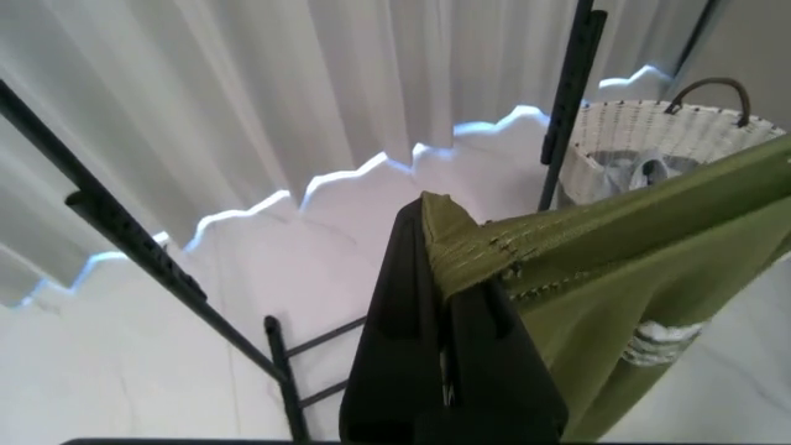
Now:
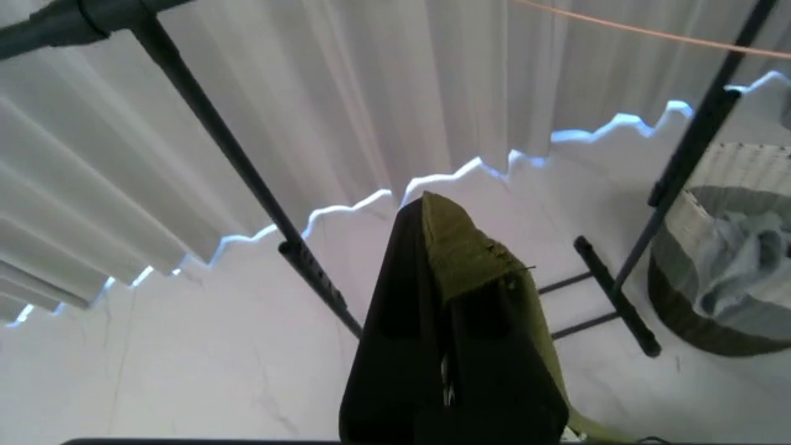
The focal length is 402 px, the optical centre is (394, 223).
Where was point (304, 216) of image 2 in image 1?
[191, 225]
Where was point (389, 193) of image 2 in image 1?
[288, 194]
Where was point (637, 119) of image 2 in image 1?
[536, 110]
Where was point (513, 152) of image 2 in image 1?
[418, 145]
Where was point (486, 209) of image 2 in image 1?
[393, 203]
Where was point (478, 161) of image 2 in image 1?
[384, 156]
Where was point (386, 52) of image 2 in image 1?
[261, 25]
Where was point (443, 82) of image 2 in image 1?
[331, 63]
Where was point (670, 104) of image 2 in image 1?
hidden
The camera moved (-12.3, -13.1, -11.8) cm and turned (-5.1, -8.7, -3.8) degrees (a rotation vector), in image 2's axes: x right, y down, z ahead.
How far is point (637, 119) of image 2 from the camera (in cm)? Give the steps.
In image 1: (536, 110)
Lens distortion: small
Without the rotation = (536, 110) rotated by (5.1, 8.7, 3.8) degrees = (624, 73)
Shift in y = 73 − 119 = -46 px
Pixels from centre = 73 − 223 = -150 px
Depth = (focal length × move down − pixels from centre × move ahead) ÷ shift = (402 × (-13.1) − (-150) × (-11.8)) ÷ (-46) = (-5266.2 − 1770) ÷ (-46) = -7036.2 ÷ (-46) = 153.0 cm
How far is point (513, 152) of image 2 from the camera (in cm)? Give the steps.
In image 1: (418, 145)
Lens distortion: small
Without the rotation = (418, 145) rotated by (5.1, 8.7, 3.8) degrees = (488, 109)
Shift in y = 109 − 152 = -43 px
Pixels from centre = 109 − 223 = -114 px
Depth = (focal length × move down − pixels from centre × move ahead) ÷ shift = (402 × (-13.1) − (-114) × (-11.8)) ÷ (-43) = (-5266.2 − 1345.2) ÷ (-43) = -6611.4 ÷ (-43) = 153.8 cm
